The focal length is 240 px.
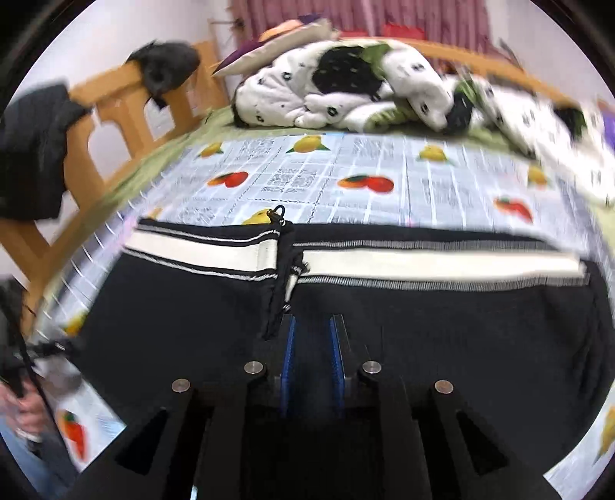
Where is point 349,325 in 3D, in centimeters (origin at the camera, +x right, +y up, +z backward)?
(3.0, -5.0, -18.0)

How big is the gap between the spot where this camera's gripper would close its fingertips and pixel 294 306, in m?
0.07

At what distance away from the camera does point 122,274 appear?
0.829 feet

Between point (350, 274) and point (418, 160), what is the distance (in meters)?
0.29

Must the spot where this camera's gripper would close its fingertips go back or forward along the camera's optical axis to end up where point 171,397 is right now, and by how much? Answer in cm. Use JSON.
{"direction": "back", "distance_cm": 7.3}

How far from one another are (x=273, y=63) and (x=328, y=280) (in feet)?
2.04

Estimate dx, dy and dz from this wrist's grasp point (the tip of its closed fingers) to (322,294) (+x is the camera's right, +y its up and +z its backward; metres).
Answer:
(0.008, 0.009, -0.074)

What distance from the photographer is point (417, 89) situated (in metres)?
0.35

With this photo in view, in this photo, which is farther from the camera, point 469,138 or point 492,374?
point 469,138

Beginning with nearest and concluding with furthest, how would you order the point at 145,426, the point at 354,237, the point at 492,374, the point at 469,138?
the point at 145,426 < the point at 492,374 < the point at 354,237 < the point at 469,138

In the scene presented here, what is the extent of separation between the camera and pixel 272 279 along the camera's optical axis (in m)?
0.21

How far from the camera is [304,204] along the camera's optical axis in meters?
0.32

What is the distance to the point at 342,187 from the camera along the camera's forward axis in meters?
0.33

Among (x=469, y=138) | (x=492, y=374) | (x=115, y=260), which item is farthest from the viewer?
(x=469, y=138)

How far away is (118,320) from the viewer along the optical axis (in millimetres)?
205

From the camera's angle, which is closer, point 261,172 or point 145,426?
point 145,426

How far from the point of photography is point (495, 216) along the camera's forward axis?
0.26 meters

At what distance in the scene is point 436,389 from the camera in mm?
62

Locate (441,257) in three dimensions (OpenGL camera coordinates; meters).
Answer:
(0.123, 0.004, -0.203)

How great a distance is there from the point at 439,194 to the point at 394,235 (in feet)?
0.46

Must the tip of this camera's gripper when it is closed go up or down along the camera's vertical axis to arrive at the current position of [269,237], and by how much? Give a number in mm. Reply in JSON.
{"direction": "up", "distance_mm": 59}

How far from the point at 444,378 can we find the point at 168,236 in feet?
1.10

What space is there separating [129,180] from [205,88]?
0.60 m

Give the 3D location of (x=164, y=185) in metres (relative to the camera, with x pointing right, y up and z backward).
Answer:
(-0.336, 0.174, -0.443)

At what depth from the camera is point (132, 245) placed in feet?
0.90

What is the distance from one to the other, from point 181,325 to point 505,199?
471 millimetres

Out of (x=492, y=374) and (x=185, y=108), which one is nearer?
(x=492, y=374)
